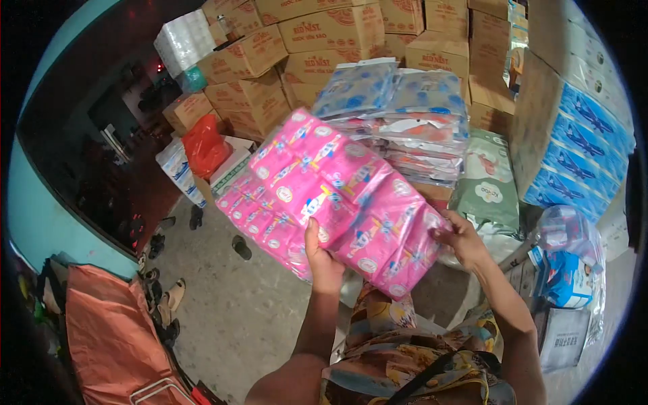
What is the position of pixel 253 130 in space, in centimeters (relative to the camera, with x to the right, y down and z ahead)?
(-50.3, -48.1, 130.8)

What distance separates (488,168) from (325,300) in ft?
2.262

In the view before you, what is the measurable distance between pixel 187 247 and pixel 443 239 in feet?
6.114

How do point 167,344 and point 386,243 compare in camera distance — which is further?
point 167,344

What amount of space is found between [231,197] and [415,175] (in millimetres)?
593

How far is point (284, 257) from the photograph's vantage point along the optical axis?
20.35 inches

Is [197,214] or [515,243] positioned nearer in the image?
[515,243]

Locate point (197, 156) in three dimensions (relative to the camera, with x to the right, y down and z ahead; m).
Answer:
(-0.846, -0.291, 1.138)

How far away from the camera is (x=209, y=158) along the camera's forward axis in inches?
43.33

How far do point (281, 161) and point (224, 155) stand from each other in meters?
0.958

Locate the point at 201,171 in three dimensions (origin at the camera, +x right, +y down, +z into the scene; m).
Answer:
(-0.800, -0.191, 1.140)

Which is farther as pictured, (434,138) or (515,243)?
(515,243)

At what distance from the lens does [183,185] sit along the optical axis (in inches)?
56.24

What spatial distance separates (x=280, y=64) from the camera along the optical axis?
105.4 cm

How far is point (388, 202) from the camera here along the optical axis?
32.9 centimetres

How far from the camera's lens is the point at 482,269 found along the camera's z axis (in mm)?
270

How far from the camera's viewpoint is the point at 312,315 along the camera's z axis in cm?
34.6

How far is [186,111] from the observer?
1.182m

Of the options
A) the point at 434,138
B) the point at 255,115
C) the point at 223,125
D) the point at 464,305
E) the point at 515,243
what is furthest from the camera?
the point at 223,125

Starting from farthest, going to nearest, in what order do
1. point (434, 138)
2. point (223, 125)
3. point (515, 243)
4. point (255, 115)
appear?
1. point (223, 125)
2. point (255, 115)
3. point (515, 243)
4. point (434, 138)

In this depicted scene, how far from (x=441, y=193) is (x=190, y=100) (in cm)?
168.0

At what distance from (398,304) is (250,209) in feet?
1.668

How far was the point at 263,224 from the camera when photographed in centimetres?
54.9
